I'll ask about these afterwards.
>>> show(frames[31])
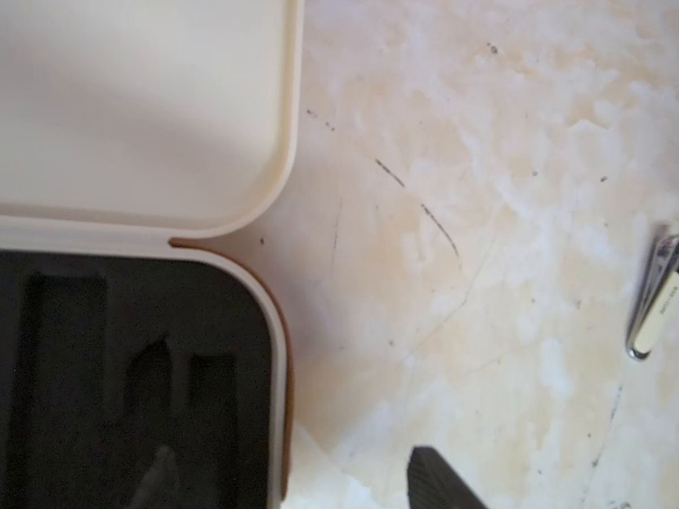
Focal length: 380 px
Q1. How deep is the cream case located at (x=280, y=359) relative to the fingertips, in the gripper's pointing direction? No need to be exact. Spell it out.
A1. twenty-three millimetres

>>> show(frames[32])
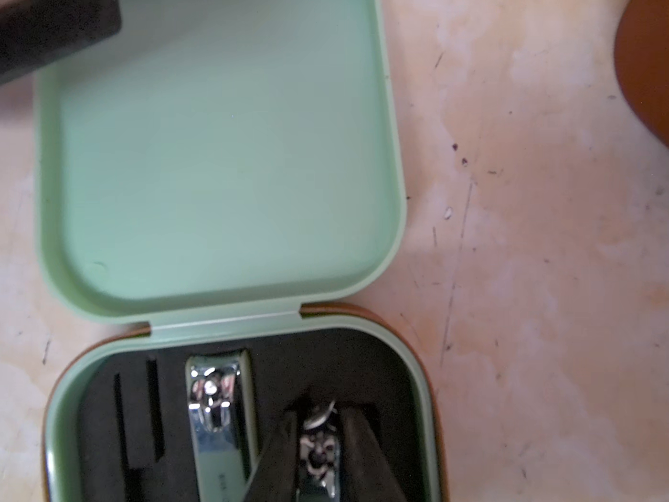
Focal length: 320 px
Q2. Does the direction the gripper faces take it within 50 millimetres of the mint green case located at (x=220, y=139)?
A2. no

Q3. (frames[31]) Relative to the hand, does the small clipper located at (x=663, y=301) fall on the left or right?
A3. right

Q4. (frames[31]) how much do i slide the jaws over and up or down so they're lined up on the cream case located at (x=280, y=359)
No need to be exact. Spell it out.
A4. left: three millimetres, up: thirteen millimetres

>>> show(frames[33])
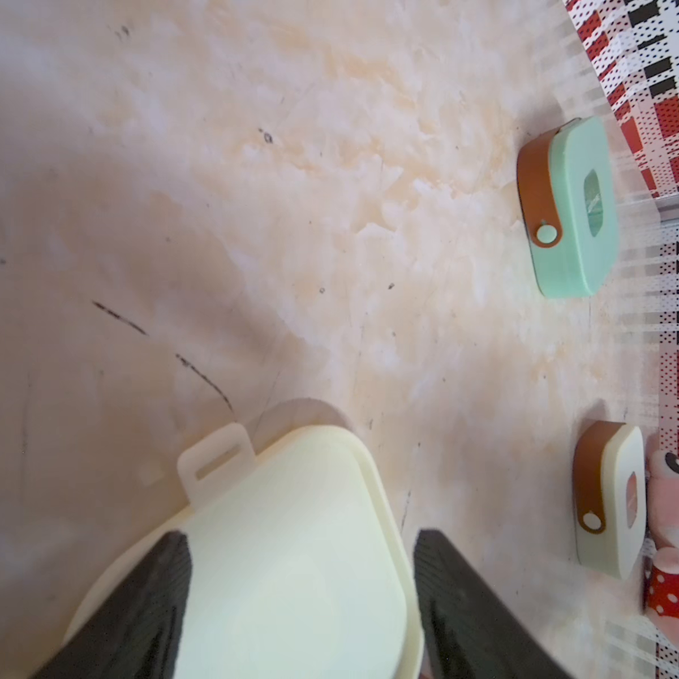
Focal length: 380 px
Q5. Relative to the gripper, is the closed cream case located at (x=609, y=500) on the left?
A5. no

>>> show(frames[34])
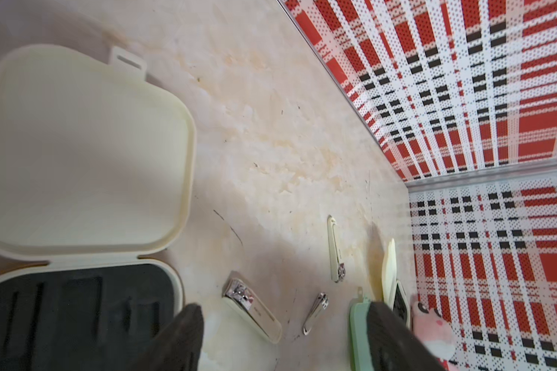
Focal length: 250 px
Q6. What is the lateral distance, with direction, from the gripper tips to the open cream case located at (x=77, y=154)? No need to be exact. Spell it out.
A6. left: one hundred fourteen millimetres

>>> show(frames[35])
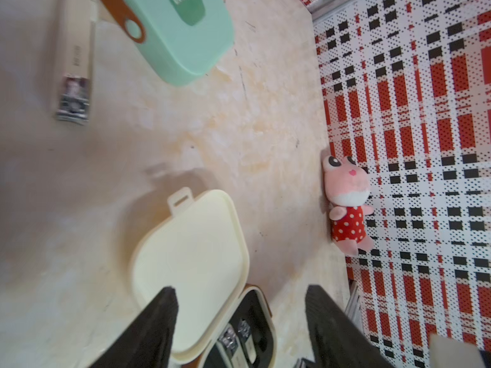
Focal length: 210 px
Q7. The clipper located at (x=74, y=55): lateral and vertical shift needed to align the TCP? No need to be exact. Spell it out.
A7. left: one hundred four millimetres, up: ninety-two millimetres

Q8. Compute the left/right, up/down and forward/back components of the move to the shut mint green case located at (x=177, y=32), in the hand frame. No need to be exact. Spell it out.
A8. left: fifty millimetres, up: one hundred eight millimetres, forward: one hundred thirty-seven millimetres

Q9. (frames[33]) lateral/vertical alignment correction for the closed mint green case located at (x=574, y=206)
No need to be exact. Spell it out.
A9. right: one hundred seventy-one millimetres, up: forty-eight millimetres

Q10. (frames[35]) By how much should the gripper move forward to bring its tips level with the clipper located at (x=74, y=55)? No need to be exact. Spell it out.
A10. eighty-eight millimetres

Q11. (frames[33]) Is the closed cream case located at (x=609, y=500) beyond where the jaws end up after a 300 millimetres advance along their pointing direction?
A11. no

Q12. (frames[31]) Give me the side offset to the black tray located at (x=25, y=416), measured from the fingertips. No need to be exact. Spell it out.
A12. left: sixty-five millimetres

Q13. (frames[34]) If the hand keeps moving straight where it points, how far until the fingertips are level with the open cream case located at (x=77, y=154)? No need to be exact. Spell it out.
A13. sixty-six millimetres

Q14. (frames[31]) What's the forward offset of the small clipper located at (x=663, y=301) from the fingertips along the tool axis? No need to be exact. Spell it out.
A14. seventy-seven millimetres

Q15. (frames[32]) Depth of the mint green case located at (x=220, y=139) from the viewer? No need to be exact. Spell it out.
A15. one hundred ten millimetres

